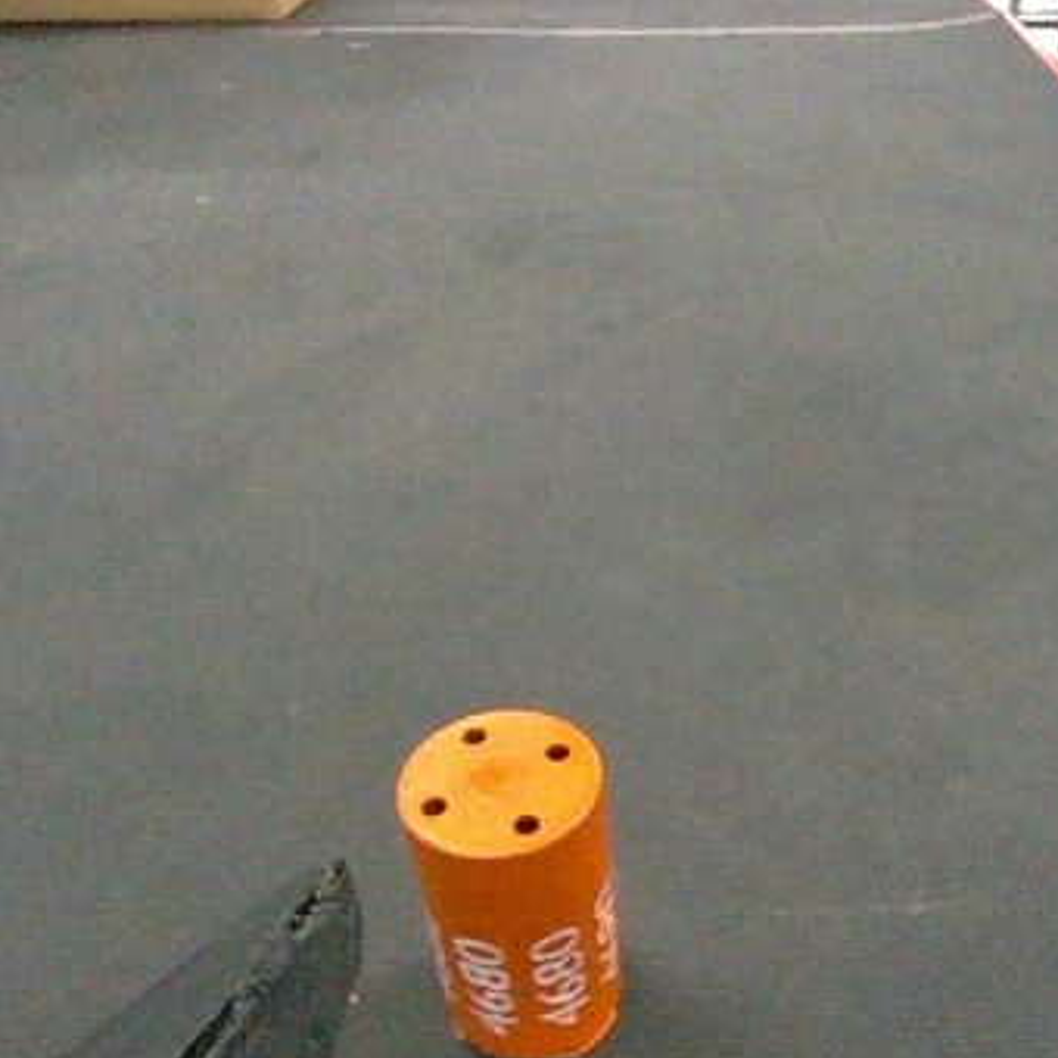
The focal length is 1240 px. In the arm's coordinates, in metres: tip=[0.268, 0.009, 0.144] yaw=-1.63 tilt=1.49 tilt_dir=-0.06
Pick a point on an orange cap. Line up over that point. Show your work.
Orange cap: pixel (514, 888)
Going straight down, the gripper lands: below the picture
Gap right in the picture ~ -0.055 m
Gap up in the picture ~ 0.112 m
Picture right, in the arm's axes = (cos(yaw), sin(yaw)) = (cos(-1.63), sin(-1.63)) = (-0.059, -0.998)
Picture up, in the arm's axes = (-sin(yaw), cos(yaw)) = (0.998, -0.059)
Move = gap right * picture right + gap up * picture up = -0.055 * (-0.059, -0.998) + 0.112 * (0.998, -0.059) = (0.115, 0.048) m
Goal = tip + move = (0.268, 0.009) + (0.115, 0.048) = (0.383, 0.057) m
Distance to move = sqrt(0.115**2 + 0.048**2) = 0.125 m
Lined up already (within 0.02 m)? 0.125 >= 0.02, so no
